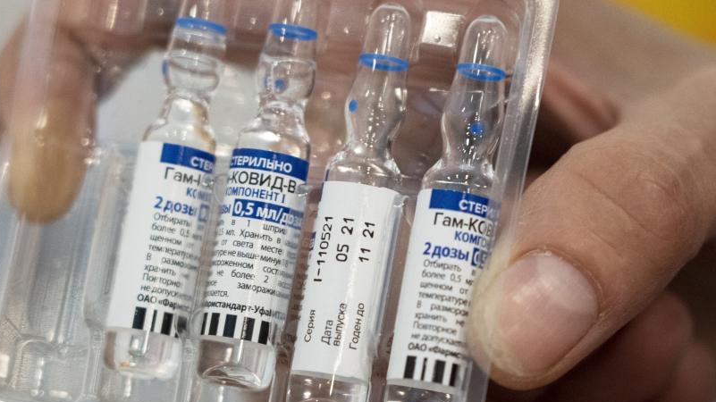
<question>How long is it, the white label on ampoule at (346, 280) in cm? Leave out the unit.</question>
<answer>2.7</answer>
<question>Give your best guess for how wide the white label on ampoule at (346, 280) is. Report lengths in cm. Leave out the unit.</question>
<answer>1.1</answer>
